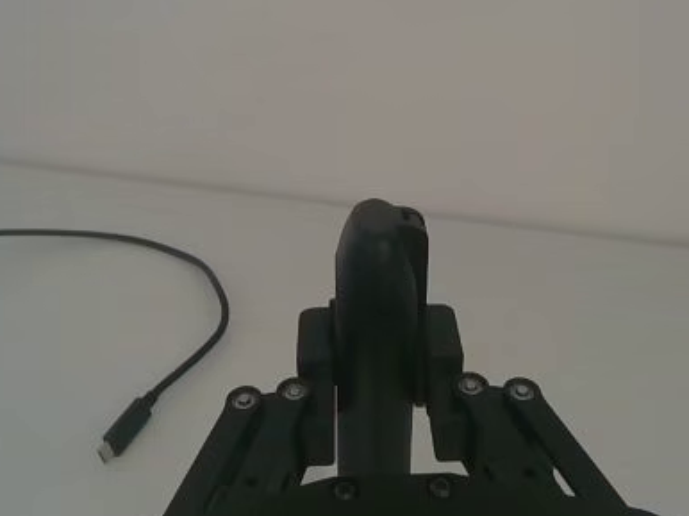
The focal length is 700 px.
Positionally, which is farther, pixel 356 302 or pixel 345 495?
pixel 356 302

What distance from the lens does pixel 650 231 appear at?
21.61 inches

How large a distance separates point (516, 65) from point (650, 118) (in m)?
0.107

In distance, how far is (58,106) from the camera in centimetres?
60.0

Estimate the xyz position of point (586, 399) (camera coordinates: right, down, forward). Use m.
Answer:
(0.116, 0.068, 0.343)

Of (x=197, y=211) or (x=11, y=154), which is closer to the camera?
(x=197, y=211)

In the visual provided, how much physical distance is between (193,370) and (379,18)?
0.955ft

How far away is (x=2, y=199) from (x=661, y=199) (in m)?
0.512

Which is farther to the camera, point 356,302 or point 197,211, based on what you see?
point 197,211

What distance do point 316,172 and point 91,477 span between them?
0.333 metres

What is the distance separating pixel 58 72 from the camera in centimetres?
58.1

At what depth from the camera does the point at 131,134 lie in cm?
60.1

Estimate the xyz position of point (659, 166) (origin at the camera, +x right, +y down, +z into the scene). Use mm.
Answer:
(239, -69, 525)

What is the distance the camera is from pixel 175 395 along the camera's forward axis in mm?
344

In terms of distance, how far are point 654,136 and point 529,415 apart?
436 mm

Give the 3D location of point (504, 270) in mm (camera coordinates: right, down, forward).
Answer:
(103, 8, 455)

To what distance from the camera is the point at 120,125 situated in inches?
23.58

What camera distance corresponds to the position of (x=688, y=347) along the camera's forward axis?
37.9 centimetres

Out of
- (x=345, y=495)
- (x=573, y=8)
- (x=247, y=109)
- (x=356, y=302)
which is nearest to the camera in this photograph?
(x=345, y=495)

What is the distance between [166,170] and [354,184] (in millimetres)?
168

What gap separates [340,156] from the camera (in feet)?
1.868

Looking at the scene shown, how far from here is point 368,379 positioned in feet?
0.527

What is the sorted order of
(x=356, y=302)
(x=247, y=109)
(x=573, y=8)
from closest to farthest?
(x=356, y=302) < (x=573, y=8) < (x=247, y=109)
